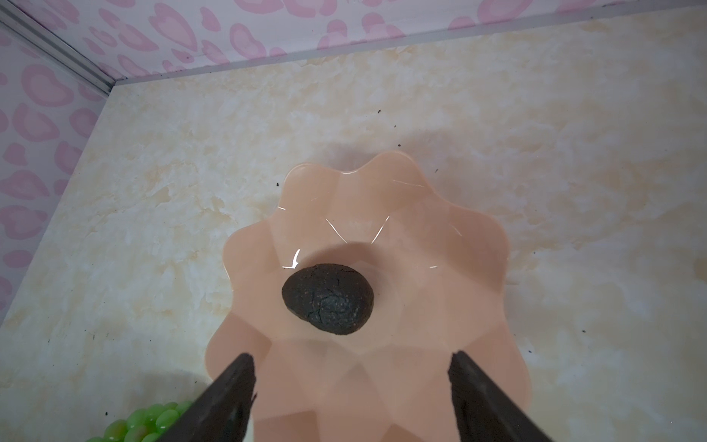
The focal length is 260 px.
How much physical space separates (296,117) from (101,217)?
37.1 cm

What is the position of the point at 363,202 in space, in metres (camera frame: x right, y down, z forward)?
(0.010, -0.017, 0.251)

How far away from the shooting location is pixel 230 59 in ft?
1.510

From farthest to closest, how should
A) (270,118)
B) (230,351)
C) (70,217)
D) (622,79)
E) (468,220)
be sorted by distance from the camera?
(70,217), (270,118), (622,79), (230,351), (468,220)

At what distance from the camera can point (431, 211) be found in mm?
221

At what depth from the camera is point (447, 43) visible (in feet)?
1.053

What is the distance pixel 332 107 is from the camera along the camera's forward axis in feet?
1.130

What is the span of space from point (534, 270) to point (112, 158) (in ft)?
2.158

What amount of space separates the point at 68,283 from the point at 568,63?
0.732 metres

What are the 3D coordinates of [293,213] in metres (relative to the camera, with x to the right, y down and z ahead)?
(-0.061, -0.007, 0.259)

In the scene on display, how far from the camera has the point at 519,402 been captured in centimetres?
15.1

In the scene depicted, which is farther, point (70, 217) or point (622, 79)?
point (70, 217)

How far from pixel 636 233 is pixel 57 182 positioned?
3.005 feet

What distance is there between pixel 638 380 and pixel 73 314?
65.1 centimetres

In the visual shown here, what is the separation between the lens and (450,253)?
21.6 centimetres

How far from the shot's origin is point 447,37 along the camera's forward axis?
1.072 feet

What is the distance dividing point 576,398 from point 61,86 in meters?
0.925

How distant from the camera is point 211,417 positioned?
0.221ft

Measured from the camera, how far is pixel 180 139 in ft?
1.366

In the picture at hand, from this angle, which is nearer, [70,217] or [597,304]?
[597,304]

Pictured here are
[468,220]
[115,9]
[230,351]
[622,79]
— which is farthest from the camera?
[115,9]

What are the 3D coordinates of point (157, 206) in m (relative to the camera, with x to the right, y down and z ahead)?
(-0.302, -0.021, 0.387)

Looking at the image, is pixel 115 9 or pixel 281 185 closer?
pixel 281 185
